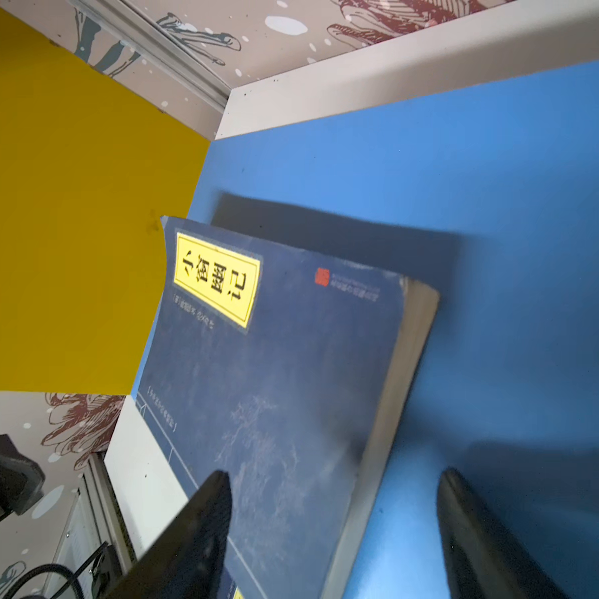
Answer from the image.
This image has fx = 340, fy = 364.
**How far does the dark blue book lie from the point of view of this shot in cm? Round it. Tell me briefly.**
Roughly 13 cm from the viewpoint.

